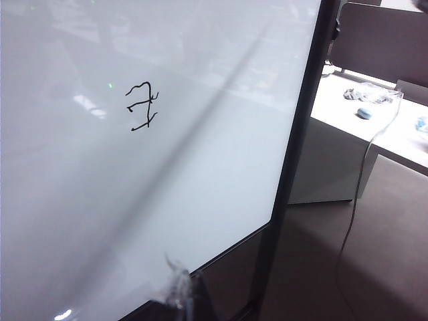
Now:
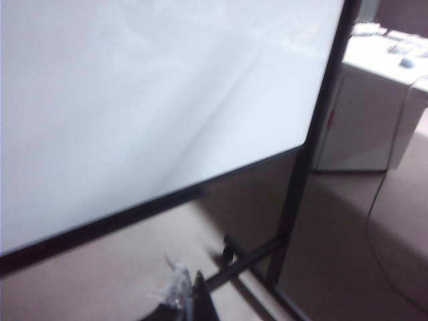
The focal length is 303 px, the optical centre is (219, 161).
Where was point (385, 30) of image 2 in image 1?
[341, 69]
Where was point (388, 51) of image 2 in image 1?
[345, 96]
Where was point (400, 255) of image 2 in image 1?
[371, 293]
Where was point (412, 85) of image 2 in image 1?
[370, 142]
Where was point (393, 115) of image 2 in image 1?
[355, 150]
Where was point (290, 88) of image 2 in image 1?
[252, 181]
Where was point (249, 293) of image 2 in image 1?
out of view
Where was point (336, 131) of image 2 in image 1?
[302, 168]
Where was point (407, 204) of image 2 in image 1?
[374, 235]
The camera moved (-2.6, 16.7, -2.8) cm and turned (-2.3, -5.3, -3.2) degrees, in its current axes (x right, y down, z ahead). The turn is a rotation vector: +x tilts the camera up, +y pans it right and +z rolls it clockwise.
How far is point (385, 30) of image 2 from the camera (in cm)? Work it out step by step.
In image 1: (341, 69)
Lens distortion: small
With the camera's turn undone = (341, 69) rotated by (2.3, 5.3, 3.2) degrees = (382, 59)
Parallax in y = 59 - 30 = 29 px
Pixels from centre = 59 - 161 = -102 px
Depth = (focal length * move down - pixels from centre * move ahead) / parallax = (303 * 16.7 - (-102) * (-2.8)) / 29 = (5060.1 - 285.6) / 29 = 4774.5 / 29 = 164.6 cm
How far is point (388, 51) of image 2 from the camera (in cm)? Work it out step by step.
In image 1: (345, 96)
Lens distortion: small
With the camera's turn undone = (345, 96) rotated by (2.3, 5.3, 3.2) degrees = (385, 88)
Parallax in y = 88 - 51 = 37 px
Pixels from centre = 88 - 161 = -73 px
Depth = (focal length * move down - pixels from centre * move ahead) / parallax = (303 * 16.7 - (-73) * (-2.8)) / 37 = (5060.1 - 204.4) / 37 = 4855.7 / 37 = 131.2 cm
